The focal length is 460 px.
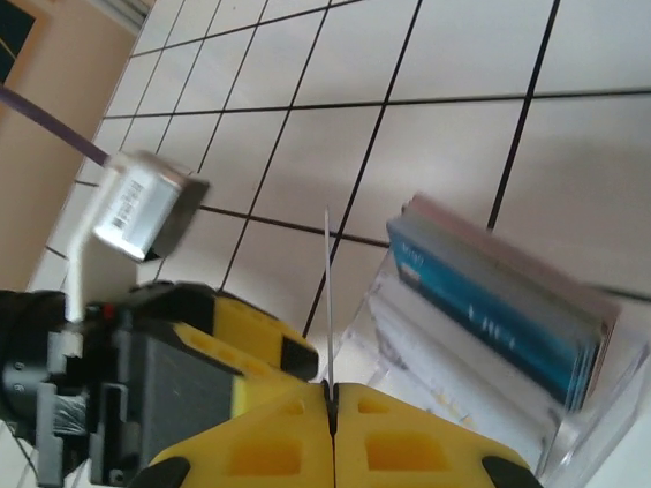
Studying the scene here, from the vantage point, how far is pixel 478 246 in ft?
0.523

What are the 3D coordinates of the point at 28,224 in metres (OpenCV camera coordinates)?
(-0.441, -0.029, 0.669)

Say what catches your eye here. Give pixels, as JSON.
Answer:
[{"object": "single card", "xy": [327, 295]}]

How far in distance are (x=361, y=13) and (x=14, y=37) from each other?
542 millimetres

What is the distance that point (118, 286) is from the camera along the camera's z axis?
0.684 ft

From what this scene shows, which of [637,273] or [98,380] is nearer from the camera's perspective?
[98,380]

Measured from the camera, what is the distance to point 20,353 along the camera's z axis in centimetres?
19.0

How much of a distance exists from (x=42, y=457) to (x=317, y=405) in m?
0.144

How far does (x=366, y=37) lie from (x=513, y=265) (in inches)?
10.54

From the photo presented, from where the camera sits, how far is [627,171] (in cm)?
21.2

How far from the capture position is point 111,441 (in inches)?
6.81

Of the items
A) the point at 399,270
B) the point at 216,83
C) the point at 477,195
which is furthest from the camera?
the point at 216,83

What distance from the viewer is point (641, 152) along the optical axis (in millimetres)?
211

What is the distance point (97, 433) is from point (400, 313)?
0.127 meters

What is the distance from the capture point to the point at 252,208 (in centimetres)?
37.5

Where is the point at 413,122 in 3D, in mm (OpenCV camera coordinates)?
(58, -80, 300)

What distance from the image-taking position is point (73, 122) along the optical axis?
69.5 cm
